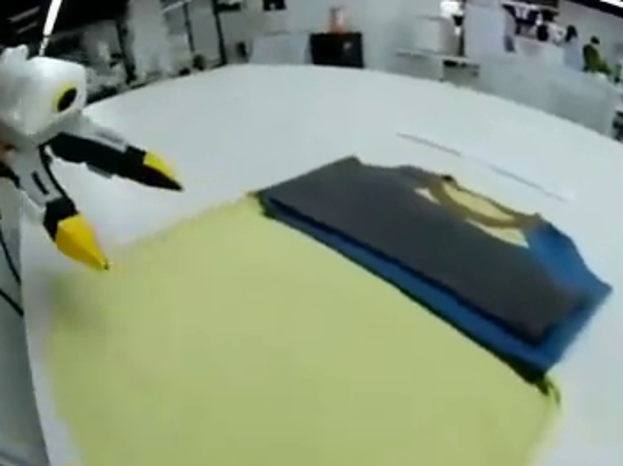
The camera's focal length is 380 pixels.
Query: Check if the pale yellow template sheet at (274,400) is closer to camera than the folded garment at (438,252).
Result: Yep
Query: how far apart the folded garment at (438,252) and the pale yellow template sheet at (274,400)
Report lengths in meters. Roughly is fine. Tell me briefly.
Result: Roughly 0.18 metres in a straight line.
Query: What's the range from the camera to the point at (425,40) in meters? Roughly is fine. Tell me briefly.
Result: 2.60 metres from the camera.
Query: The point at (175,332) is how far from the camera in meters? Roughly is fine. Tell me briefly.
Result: The camera is 0.25 metres from the point at (175,332).
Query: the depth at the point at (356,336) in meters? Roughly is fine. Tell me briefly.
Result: 0.24 metres or so.
